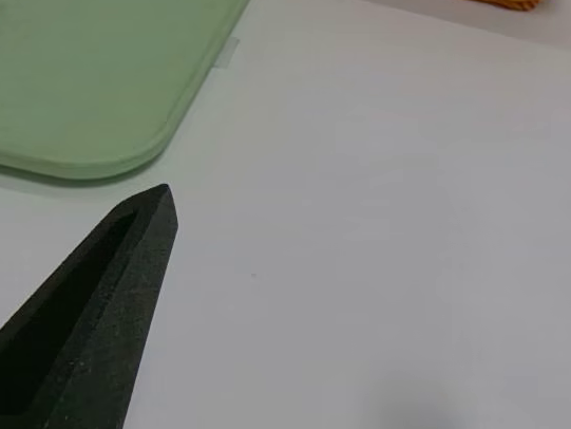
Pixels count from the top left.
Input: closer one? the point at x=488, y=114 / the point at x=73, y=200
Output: The point at x=73, y=200
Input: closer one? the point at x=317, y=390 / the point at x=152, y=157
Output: The point at x=317, y=390
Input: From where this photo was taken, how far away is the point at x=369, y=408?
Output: 8.3 in
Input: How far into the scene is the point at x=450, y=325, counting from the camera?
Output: 9.4 in
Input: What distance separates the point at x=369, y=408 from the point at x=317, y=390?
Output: 0.7 in
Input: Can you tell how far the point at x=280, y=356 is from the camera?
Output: 8.7 in
